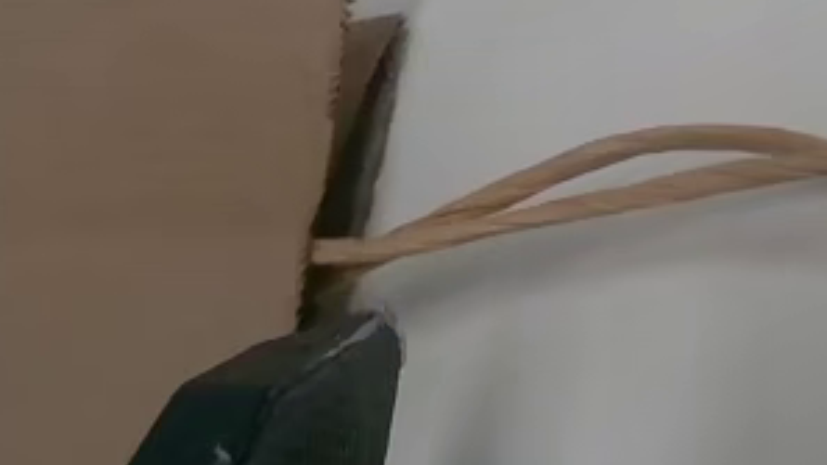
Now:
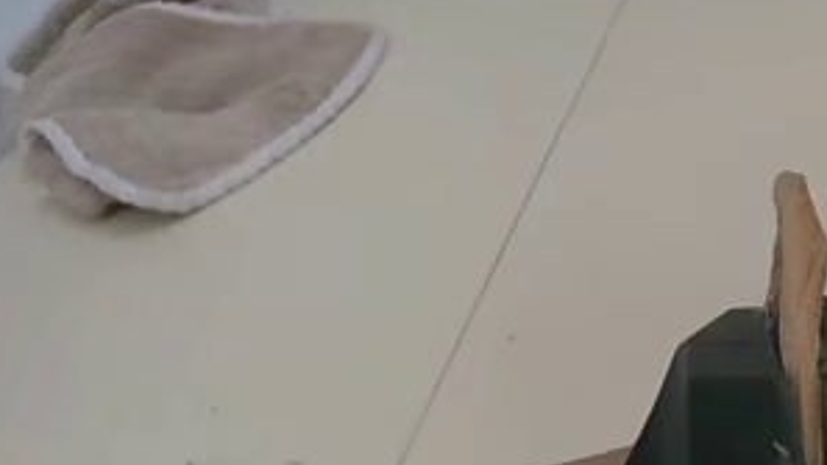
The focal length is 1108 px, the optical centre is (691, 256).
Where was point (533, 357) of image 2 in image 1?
out of view
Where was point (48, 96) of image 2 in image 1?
out of view
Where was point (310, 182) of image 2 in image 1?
out of view
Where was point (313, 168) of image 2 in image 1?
out of view
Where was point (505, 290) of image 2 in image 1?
out of view
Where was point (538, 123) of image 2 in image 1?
out of view
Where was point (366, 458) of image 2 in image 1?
out of view
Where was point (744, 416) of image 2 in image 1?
on the gripper
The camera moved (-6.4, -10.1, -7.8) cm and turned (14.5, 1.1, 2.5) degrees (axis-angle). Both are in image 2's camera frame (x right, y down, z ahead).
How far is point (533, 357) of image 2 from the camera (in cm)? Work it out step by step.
Same point in image 1: out of view, so can't triangulate
Depth ~ 38.5 cm
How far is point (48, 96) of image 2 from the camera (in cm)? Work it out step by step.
Same point in image 1: out of view, so can't triangulate
Depth ~ 58.2 cm
